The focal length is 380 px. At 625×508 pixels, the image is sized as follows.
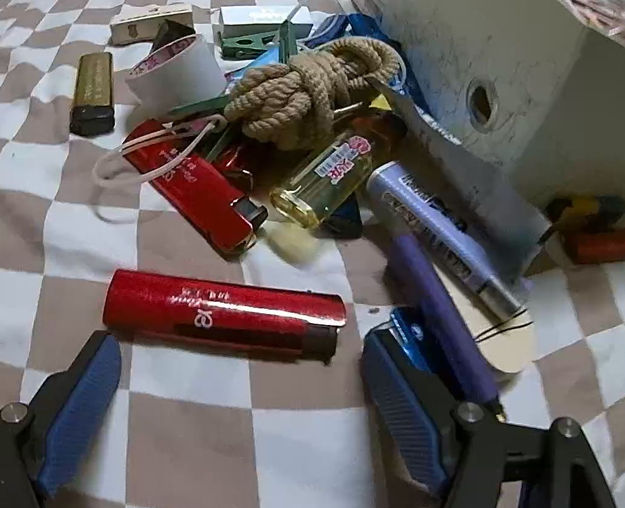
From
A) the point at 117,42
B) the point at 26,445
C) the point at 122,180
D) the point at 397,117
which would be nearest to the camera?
the point at 26,445

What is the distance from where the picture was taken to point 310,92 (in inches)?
5.40

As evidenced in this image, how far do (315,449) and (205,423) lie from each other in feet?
0.116

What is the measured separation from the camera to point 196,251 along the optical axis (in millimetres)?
136

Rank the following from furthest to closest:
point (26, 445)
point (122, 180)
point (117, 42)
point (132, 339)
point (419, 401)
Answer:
point (117, 42)
point (122, 180)
point (132, 339)
point (419, 401)
point (26, 445)

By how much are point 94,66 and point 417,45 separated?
199 mm

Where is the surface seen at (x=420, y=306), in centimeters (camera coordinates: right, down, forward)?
(3.9, 1.9, 13.1)

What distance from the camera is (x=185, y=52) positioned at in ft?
0.465

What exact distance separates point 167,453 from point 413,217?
11.7 cm

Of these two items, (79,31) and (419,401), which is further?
(79,31)

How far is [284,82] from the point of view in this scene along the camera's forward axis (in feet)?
0.446

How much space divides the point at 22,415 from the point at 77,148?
0.135m

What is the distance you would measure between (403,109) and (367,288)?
7.4cm

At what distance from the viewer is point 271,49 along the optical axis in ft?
0.615

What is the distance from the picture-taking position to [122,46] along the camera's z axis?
20.7 cm

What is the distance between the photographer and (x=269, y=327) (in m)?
0.118

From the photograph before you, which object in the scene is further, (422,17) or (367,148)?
(422,17)

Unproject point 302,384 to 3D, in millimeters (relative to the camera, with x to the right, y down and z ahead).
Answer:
(-2, 42, 118)

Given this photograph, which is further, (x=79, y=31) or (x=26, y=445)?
(x=79, y=31)

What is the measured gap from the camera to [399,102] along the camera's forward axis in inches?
5.62

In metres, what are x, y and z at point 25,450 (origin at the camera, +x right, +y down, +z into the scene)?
(-0.058, 0.044, 0.054)

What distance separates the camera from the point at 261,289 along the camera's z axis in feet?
0.409

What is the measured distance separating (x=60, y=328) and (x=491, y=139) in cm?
19.2
